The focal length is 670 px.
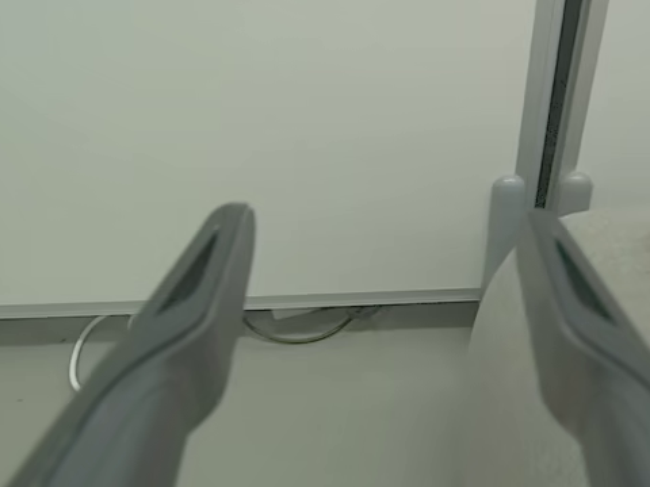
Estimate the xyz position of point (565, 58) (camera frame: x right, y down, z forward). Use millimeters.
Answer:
(252, -195, 664)

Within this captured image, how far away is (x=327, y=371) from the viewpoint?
0.834 meters

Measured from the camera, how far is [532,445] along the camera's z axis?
360 millimetres

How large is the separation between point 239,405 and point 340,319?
0.183 m

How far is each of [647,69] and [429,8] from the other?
24.6 cm

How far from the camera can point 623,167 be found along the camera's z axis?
72.5 centimetres

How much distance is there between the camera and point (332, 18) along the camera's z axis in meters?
0.636

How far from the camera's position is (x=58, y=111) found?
0.694m

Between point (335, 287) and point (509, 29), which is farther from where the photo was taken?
point (335, 287)

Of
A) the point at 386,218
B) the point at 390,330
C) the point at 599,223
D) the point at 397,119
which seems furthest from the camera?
the point at 390,330

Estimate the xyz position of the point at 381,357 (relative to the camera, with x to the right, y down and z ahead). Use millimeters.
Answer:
(71, 145, 850)

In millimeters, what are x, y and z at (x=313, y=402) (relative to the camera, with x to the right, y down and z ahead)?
(-13, 185, 793)

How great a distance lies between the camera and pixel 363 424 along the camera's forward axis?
0.762 meters

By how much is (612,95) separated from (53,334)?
75.4 cm

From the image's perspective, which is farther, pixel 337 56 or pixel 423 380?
pixel 423 380

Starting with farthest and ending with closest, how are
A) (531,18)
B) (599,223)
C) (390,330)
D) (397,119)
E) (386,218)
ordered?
1. (390,330)
2. (386,218)
3. (397,119)
4. (531,18)
5. (599,223)

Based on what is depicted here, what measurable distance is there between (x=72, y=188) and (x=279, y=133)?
9.31 inches

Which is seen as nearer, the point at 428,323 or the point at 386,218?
the point at 386,218

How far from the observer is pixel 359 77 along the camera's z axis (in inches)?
26.43

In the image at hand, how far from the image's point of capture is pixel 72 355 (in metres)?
0.868

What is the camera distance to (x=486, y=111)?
2.268ft

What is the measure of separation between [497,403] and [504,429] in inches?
0.83

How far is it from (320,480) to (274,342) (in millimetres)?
221
